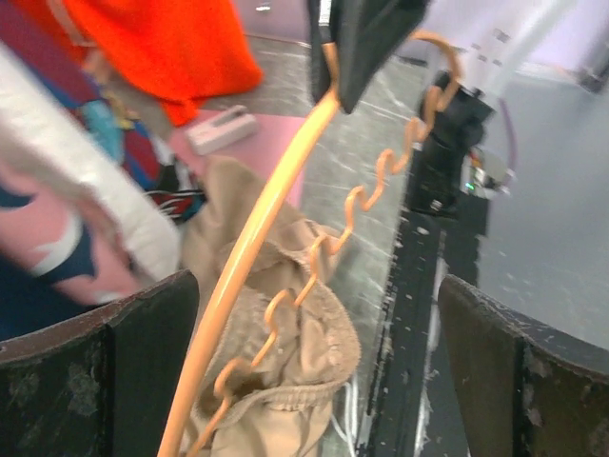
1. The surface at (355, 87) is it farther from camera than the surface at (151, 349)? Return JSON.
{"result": true}
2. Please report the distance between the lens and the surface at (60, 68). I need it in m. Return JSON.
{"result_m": 0.290}
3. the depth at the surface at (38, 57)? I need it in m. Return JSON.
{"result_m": 0.272}
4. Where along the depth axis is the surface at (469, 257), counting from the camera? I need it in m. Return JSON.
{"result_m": 0.532}
